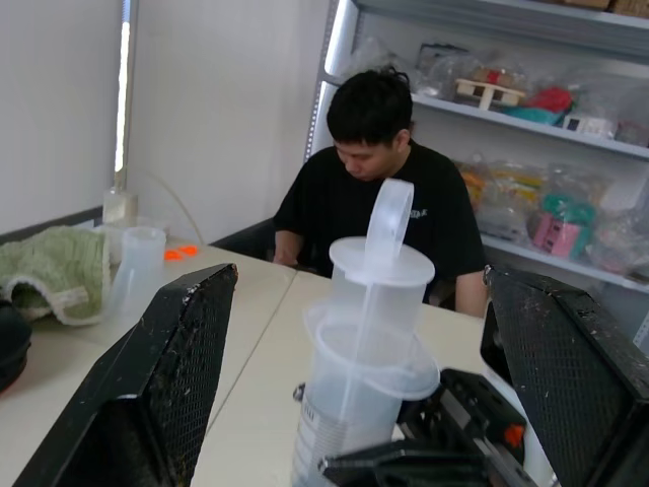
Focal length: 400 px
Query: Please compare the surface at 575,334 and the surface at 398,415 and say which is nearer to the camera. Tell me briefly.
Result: Looks like the surface at 575,334.
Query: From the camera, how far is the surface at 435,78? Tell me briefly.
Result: Close to 152.9 centimeters.
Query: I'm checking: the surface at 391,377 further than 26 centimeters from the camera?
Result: no
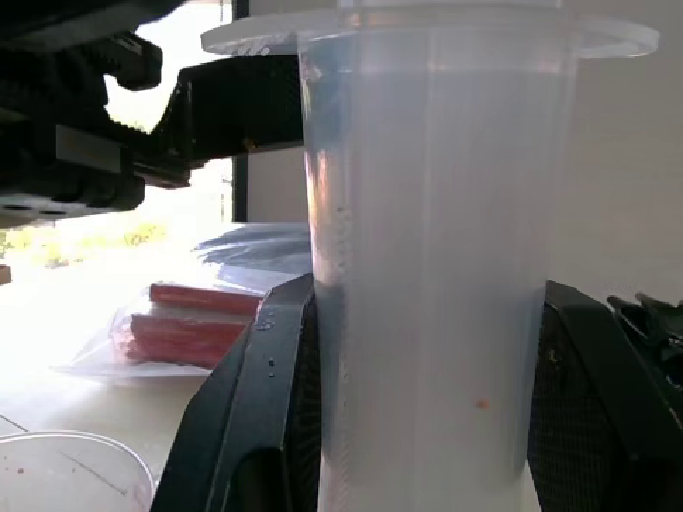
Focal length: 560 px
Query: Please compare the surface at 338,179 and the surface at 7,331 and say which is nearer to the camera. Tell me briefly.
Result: Looks like the surface at 338,179.
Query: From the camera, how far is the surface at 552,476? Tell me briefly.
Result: Close to 7.5 centimeters.
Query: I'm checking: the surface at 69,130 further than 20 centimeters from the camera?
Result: no
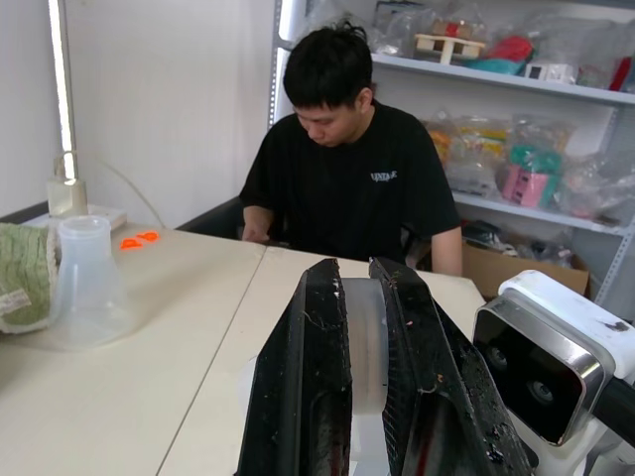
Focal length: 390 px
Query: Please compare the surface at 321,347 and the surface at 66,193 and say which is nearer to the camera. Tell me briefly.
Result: Looks like the surface at 321,347.
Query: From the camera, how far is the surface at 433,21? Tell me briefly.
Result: Close to 143.4 centimeters.
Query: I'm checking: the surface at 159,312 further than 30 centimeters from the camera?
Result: yes
